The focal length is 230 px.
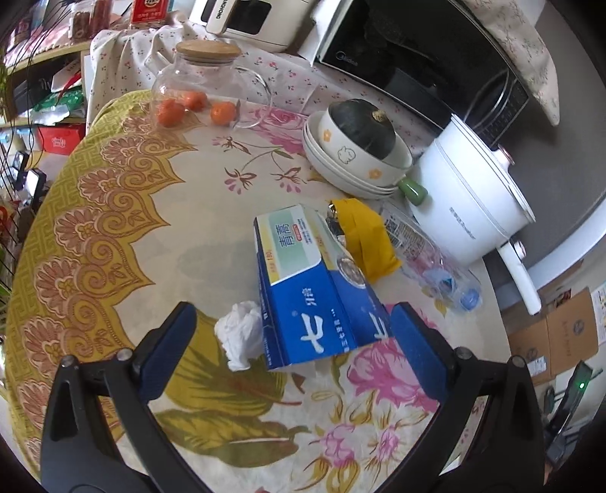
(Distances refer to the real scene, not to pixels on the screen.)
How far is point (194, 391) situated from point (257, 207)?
0.625 ft

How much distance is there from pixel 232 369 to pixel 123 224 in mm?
161

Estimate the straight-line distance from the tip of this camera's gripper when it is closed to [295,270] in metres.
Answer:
0.026

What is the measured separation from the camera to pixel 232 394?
0.470 feet

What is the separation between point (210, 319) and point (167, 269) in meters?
0.056

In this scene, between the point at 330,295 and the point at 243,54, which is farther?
the point at 243,54

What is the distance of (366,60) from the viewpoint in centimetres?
28.5

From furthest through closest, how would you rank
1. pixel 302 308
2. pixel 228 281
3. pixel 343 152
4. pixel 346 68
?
1. pixel 346 68
2. pixel 343 152
3. pixel 228 281
4. pixel 302 308

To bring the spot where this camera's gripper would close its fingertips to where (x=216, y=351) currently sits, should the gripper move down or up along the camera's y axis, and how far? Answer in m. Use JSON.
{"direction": "down", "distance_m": 0.052}

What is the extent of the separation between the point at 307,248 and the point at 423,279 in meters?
0.216

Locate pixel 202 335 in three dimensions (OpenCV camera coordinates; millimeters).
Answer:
(-70, 75, 160)

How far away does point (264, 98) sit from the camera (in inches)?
14.93

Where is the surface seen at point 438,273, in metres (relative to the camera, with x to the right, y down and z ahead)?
(0.183, 0.044, 0.249)

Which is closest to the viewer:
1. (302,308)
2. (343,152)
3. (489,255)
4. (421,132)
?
(302,308)

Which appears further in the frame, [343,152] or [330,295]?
[343,152]

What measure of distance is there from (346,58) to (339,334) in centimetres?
38.3

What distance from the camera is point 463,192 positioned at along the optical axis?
25.7 centimetres

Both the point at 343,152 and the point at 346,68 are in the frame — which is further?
the point at 346,68

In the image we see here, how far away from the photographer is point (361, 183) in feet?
0.918

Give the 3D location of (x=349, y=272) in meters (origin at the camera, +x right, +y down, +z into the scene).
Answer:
(0.040, 0.024, 0.159)

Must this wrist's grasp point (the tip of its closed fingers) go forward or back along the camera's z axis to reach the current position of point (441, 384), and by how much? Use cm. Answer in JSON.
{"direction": "back", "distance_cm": 7.4}

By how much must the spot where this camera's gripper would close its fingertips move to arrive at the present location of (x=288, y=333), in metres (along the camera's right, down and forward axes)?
(-0.002, 0.019, -0.005)

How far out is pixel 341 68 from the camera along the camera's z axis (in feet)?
0.985

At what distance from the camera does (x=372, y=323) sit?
0.429 ft

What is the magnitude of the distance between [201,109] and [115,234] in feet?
0.766

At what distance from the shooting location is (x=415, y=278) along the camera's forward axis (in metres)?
0.282

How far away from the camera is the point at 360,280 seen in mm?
159
